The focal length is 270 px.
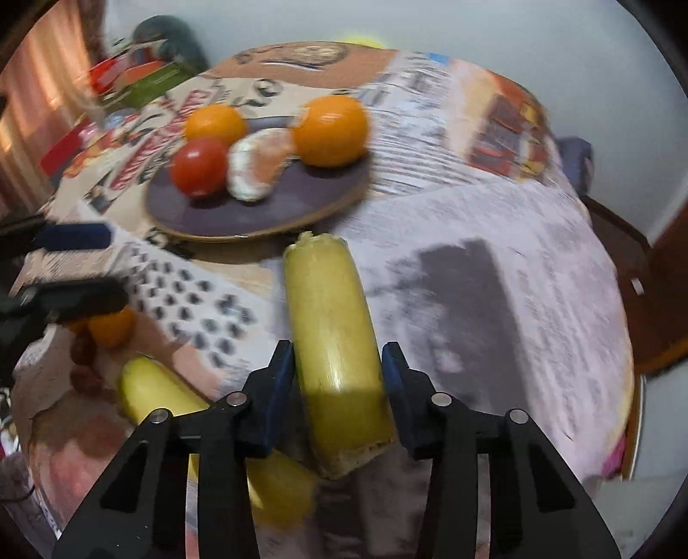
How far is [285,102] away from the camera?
0.307m

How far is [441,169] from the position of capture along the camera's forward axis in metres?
0.200

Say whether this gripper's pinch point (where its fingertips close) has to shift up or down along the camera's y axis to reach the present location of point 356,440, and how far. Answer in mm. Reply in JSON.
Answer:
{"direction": "down", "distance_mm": 22}

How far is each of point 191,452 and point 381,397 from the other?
0.072m

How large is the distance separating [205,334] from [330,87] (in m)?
0.381

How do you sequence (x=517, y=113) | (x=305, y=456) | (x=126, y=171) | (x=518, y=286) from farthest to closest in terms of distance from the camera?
(x=517, y=113), (x=126, y=171), (x=518, y=286), (x=305, y=456)

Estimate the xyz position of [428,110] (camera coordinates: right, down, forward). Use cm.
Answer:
(11.1, -21.2, 25.8)

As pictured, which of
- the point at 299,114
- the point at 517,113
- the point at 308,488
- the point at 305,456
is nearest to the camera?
the point at 308,488

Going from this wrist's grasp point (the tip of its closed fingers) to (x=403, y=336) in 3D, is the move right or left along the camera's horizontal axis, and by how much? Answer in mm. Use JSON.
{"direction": "right", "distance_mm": 34}

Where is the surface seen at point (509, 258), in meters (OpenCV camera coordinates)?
(0.118, -0.018, 0.153)

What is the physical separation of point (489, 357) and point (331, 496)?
0.109m

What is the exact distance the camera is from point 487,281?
0.147 m

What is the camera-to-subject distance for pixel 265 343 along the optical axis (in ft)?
0.442

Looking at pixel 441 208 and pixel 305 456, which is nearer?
pixel 305 456

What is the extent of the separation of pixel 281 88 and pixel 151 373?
1.368 ft

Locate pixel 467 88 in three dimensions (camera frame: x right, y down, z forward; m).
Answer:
(0.187, -0.281, 0.268)

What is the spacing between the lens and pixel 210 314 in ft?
0.459

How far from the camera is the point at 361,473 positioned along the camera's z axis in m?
0.102

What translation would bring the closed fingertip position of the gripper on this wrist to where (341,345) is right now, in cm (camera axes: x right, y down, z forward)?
(0.1, -1.3, -2.6)

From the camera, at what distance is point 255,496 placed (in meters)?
0.067

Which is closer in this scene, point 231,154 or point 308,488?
point 308,488

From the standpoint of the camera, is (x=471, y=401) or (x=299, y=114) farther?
(x=299, y=114)

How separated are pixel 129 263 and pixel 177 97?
1.139 feet

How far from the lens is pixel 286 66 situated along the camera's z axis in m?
0.344

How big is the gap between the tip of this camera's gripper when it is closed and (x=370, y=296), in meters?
0.040

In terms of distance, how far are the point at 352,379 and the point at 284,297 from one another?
0.225 feet

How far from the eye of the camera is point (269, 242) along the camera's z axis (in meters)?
0.164
